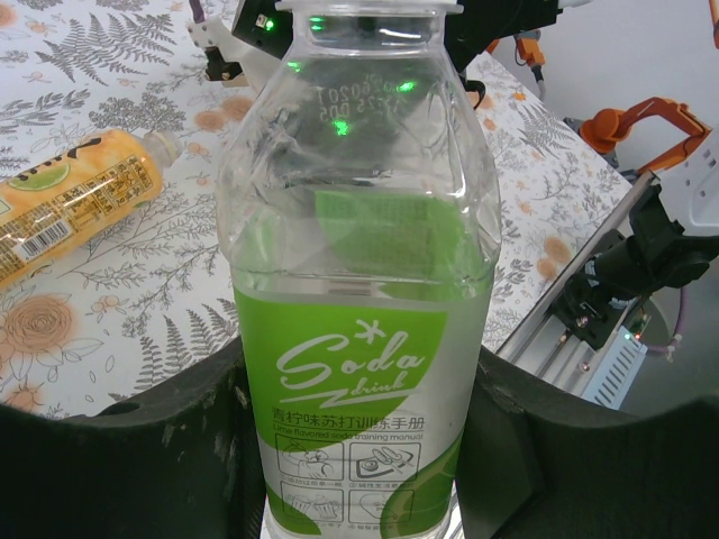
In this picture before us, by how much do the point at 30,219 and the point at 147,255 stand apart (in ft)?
0.293

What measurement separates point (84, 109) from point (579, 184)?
621 millimetres

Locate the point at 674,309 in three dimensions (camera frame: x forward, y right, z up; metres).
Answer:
(0.573, 0.420, -0.051)

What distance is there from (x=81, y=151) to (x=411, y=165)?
1.091 ft

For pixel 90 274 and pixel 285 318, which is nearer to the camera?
pixel 285 318

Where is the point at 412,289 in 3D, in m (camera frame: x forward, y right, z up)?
(0.077, 0.010, -0.003)

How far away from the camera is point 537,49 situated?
75.1 centimetres

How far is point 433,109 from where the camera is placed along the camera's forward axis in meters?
0.078

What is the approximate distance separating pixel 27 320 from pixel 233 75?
0.230 m

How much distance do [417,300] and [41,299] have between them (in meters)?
0.344

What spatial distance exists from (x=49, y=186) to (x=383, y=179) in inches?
12.35

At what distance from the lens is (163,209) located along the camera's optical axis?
39.0 centimetres

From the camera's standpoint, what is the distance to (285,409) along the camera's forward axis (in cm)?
9.1

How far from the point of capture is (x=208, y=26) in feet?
1.001

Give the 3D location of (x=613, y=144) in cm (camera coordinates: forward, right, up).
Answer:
(74.0, 43.9, 21.4)

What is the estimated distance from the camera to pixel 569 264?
542 millimetres

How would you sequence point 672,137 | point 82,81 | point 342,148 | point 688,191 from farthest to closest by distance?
point 672,137 > point 82,81 > point 688,191 > point 342,148

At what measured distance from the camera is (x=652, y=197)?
17.17 inches

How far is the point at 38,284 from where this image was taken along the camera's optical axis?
325 millimetres

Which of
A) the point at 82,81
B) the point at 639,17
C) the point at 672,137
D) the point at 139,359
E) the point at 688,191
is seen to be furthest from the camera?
the point at 672,137

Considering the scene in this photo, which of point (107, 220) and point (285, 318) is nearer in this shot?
point (285, 318)

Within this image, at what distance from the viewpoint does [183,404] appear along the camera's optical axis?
74 millimetres

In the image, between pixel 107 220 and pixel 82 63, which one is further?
pixel 82 63
